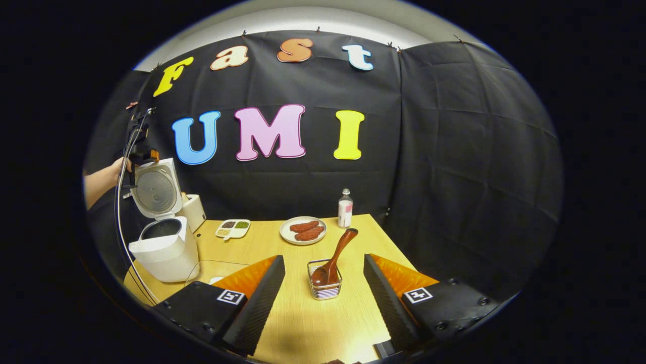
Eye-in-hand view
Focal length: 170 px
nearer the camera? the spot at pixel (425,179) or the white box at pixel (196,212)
the white box at pixel (196,212)

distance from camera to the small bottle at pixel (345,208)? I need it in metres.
about 0.660 metres

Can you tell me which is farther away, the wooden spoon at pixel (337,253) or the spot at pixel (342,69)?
the spot at pixel (342,69)

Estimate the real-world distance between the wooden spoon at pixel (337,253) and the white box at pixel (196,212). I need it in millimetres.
about 700 millimetres

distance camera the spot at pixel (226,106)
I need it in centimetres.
about 62.2 centimetres

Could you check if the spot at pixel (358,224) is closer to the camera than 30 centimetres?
no

